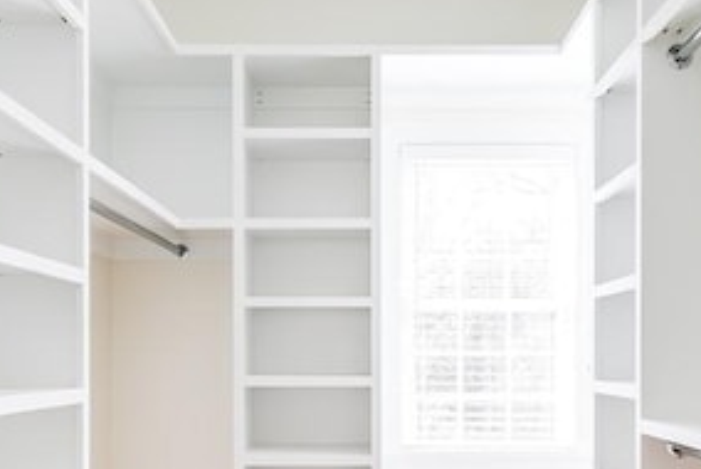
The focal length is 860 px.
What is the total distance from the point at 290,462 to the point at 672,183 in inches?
62.7

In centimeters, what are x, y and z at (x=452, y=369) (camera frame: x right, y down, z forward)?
(45, 60, 376)

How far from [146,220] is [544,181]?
5.74 ft

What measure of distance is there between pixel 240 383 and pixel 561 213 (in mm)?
1646

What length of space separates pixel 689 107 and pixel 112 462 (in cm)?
250

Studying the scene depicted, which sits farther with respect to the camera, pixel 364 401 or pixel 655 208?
pixel 364 401

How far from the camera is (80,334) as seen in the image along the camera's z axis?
1.96 metres

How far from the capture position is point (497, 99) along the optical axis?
12.2 feet

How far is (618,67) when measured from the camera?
241 centimetres

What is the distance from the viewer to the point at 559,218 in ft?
12.5

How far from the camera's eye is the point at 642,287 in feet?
6.85

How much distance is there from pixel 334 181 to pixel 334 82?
0.38m

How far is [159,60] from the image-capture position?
10.6ft

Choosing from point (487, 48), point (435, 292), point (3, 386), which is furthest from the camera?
point (435, 292)

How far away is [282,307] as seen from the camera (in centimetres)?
309

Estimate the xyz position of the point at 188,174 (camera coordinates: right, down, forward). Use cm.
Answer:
(-64, -23, 352)

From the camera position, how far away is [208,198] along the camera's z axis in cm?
351

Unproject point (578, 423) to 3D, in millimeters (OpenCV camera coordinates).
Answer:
(995, 823, 3666)

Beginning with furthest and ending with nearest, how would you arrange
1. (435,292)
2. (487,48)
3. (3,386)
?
1. (435,292)
2. (487,48)
3. (3,386)

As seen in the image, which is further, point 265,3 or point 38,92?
point 265,3

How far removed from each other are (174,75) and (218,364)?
44.1 inches

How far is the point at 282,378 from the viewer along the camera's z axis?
2.99m
